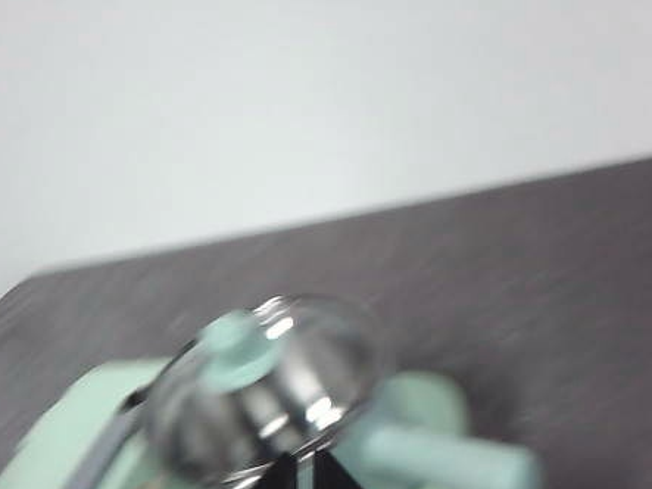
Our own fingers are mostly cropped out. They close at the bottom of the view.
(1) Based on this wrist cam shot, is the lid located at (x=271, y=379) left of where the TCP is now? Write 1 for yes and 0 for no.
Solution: 1
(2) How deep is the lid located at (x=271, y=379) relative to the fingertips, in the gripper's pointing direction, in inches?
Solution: 9.2 in
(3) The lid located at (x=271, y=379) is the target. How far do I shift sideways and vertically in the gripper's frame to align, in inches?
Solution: 0.7 in left, 3.9 in down
